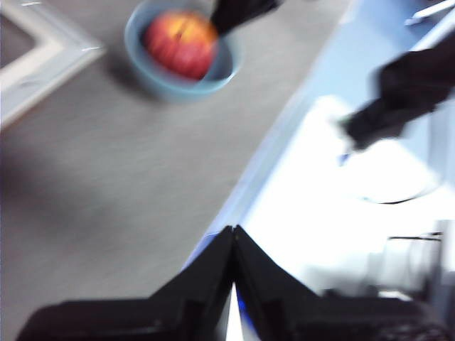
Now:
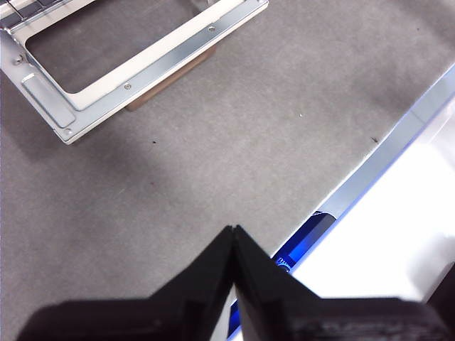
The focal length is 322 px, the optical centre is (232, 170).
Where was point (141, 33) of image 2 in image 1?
out of view
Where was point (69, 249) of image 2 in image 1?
out of view
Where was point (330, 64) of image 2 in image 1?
[178, 109]
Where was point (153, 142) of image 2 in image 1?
out of view
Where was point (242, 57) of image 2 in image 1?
[76, 109]
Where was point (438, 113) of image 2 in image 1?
[284, 149]
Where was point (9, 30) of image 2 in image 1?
out of view
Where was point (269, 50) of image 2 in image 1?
[108, 98]
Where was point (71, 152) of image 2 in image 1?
out of view
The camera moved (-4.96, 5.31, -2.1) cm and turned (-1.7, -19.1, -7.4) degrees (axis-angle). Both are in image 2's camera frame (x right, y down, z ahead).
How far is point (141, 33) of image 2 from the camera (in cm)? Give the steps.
In image 1: out of view, so can't triangulate
Depth by eye ≈ 41.7 cm
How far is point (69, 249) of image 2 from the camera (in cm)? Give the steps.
In image 1: out of view, so can't triangulate
Depth by eye ≈ 32.9 cm
